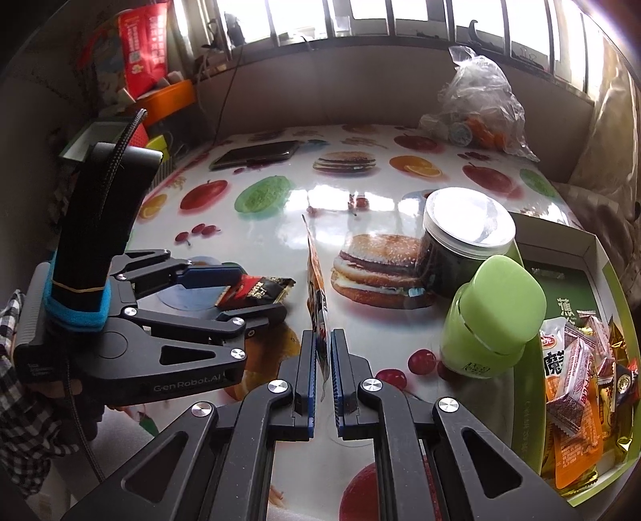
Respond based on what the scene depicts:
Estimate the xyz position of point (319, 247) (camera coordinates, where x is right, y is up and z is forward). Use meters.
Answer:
(0.000, 0.023, 0.228)

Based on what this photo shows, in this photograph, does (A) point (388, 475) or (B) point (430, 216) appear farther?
(B) point (430, 216)

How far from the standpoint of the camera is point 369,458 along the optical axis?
4.39 inches

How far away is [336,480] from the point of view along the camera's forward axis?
4.13 inches

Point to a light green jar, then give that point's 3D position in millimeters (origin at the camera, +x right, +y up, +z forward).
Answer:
[493, 317], at (80, -20, 92)

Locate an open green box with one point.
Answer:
(617,321)

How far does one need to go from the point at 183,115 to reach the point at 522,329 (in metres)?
0.781

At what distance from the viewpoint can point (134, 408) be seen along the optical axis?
0.140 meters

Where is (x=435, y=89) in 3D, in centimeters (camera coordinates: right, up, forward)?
(25.9, 40.8, 39.1)

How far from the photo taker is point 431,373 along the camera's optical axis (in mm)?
139

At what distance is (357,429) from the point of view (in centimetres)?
6.3

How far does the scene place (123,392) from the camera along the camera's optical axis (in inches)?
2.63

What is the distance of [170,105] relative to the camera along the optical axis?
42.5 cm

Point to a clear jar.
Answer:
(461, 249)

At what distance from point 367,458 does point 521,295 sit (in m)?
0.123

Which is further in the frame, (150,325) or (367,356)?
(367,356)

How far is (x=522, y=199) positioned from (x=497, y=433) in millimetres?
298

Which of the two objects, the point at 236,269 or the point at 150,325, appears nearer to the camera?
the point at 150,325

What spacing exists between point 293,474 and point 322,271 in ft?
0.516

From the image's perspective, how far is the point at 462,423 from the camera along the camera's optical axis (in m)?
0.051
